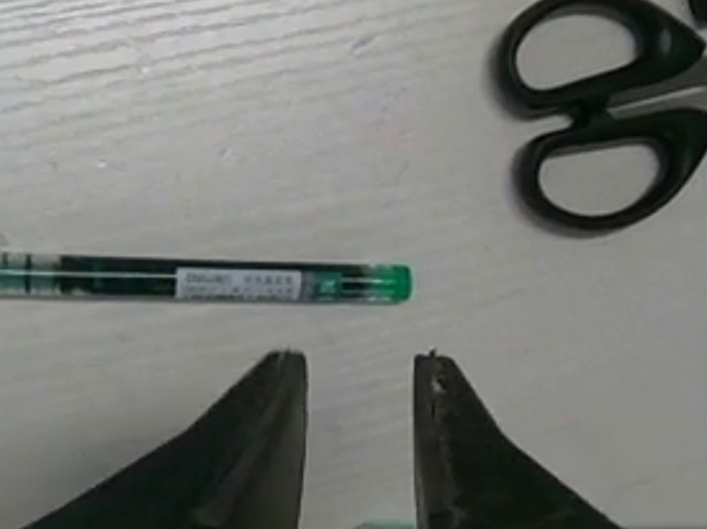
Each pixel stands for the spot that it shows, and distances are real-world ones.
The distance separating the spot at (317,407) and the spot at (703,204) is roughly twelve centimetres.
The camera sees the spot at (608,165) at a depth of twenty-seven centimetres.
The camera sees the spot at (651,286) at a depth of twenty-eight centimetres.
